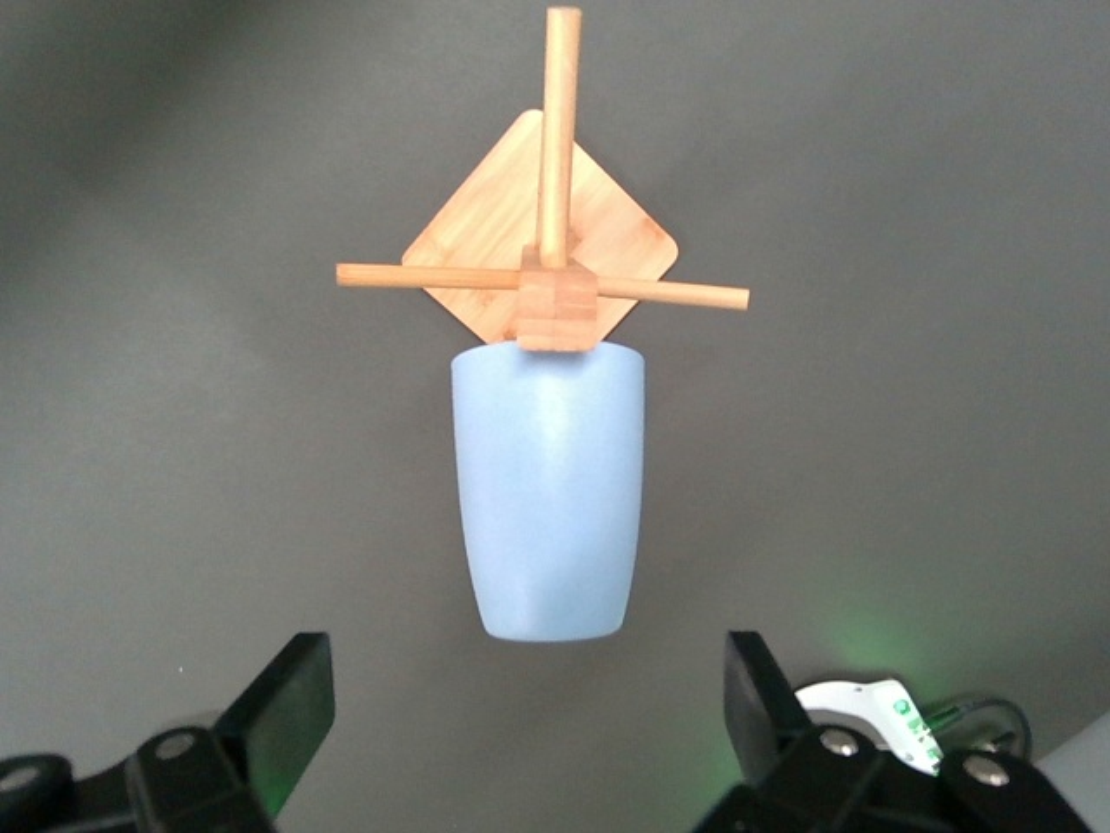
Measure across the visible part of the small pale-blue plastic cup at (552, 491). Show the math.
Actual size ≈ 6.9 cm
Edge pixels: (460, 491), (640, 491)
Size in the image = 640 − 460 = 180 px
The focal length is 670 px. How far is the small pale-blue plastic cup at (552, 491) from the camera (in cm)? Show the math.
Depth = focal length × actual size / size in the image = 670 × 6.9 / 180 = 25.7 cm
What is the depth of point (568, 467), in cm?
23.5
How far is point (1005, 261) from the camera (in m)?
0.55
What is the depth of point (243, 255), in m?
0.52
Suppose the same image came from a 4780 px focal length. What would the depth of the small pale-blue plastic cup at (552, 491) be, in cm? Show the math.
Depth = focal length × actual size / size in the image = 4780 × 6.9 / 180 = 183.2 cm
